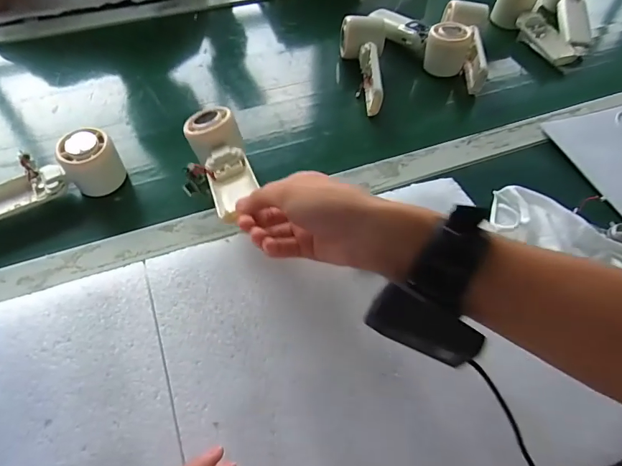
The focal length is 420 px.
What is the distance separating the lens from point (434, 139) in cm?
53.3

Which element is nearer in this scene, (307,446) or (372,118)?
(307,446)

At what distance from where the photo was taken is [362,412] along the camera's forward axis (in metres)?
0.31

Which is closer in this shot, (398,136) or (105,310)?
(105,310)

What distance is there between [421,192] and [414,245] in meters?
0.19

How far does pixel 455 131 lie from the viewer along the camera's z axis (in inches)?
21.55

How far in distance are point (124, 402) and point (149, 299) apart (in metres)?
0.08

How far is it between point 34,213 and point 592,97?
0.74m

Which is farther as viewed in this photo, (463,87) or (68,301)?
(463,87)

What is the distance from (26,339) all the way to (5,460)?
0.09m

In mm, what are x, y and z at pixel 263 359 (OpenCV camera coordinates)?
(-38, 100, 331)

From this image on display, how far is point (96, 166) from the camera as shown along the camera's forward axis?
425 mm

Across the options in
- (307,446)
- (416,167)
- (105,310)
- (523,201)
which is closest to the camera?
(307,446)

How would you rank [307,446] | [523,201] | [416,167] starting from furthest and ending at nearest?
[416,167]
[523,201]
[307,446]

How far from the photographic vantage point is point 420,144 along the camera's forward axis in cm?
52.4

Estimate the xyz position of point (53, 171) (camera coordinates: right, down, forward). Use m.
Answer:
(-0.274, -0.066, 0.432)

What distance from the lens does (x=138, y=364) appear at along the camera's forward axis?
1.056ft

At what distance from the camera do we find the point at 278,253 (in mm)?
325

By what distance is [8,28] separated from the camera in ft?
2.03

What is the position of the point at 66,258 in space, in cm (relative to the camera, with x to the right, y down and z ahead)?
(-24.4, 2.5, 40.7)

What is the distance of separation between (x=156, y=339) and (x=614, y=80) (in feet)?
2.43

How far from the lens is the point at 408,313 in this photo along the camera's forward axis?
0.27 metres

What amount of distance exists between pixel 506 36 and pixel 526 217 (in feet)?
1.36
